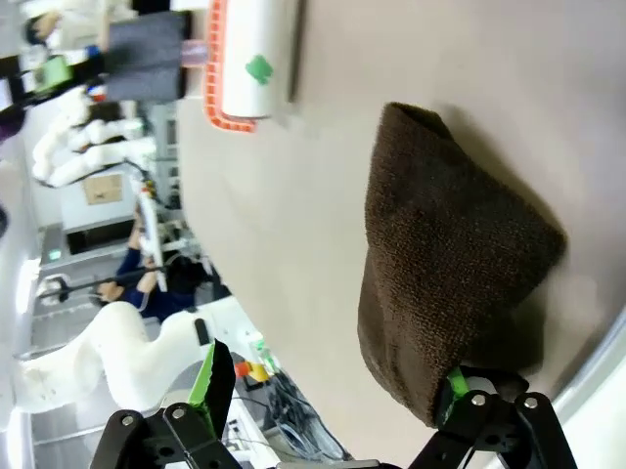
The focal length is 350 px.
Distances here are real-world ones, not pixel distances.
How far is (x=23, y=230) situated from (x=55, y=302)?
128.47 inches

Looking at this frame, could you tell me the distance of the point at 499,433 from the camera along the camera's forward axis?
0.260ft

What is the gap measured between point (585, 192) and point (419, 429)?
0.668ft

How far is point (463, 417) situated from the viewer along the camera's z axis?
8.1 cm

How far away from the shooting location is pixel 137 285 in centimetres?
234.7

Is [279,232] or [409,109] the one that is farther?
[279,232]

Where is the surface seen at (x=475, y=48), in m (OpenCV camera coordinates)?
(0.078, -0.093, 0.142)

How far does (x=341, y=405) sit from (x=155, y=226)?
6.492 feet

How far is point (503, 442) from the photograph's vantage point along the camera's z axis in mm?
79

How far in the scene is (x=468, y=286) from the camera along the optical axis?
0.12m

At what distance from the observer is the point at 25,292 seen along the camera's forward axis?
11.413 feet

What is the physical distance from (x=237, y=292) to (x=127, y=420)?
461 mm

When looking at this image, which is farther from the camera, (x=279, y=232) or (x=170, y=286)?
(x=170, y=286)

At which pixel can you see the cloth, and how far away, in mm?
(450, 254), 126 mm

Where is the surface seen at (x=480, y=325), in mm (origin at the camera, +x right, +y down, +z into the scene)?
(60, 30, 116)

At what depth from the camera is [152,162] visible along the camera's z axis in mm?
1846

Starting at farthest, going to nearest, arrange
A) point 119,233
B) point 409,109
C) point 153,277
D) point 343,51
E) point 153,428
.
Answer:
point 119,233 → point 153,277 → point 343,51 → point 409,109 → point 153,428

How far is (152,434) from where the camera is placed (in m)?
0.09
